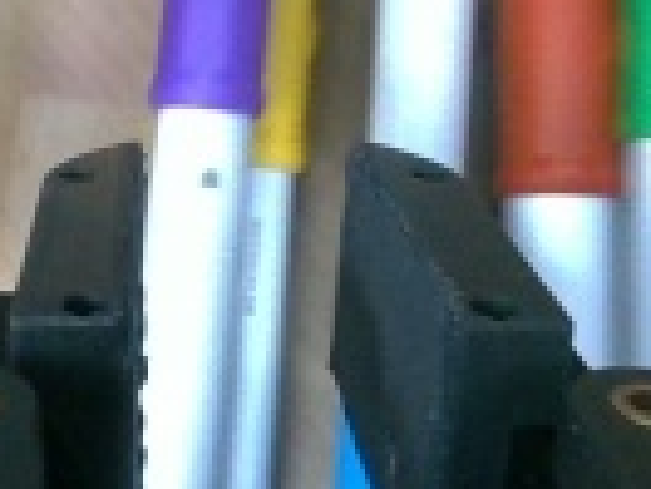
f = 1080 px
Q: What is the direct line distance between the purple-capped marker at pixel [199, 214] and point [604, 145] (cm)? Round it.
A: Straight line: 6 centimetres.
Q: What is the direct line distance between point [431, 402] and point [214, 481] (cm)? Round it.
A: Straight line: 9 centimetres.
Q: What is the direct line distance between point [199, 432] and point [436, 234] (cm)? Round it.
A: Straight line: 8 centimetres.
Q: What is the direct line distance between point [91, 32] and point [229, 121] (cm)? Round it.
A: Straight line: 6 centimetres.
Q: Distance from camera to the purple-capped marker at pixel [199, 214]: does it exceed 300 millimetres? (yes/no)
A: no
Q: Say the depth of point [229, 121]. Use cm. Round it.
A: Approximately 16 centimetres.
